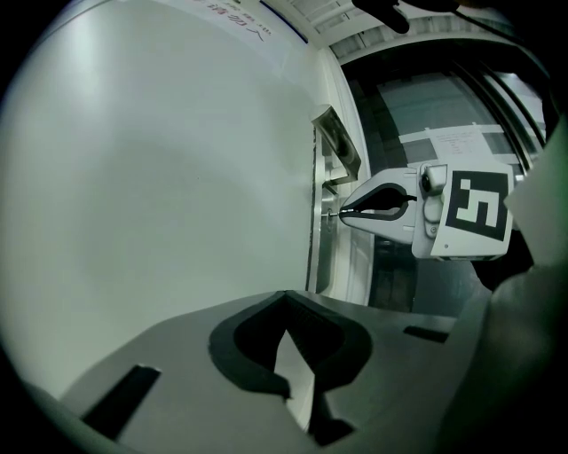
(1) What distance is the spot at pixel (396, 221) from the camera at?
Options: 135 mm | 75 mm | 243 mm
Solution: 135 mm
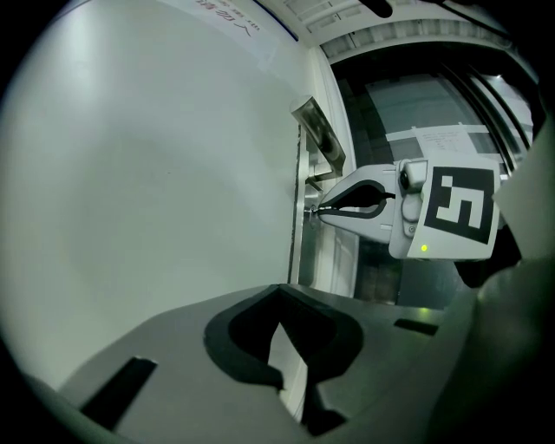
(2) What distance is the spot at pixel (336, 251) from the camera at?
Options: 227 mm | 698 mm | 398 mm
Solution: 227 mm
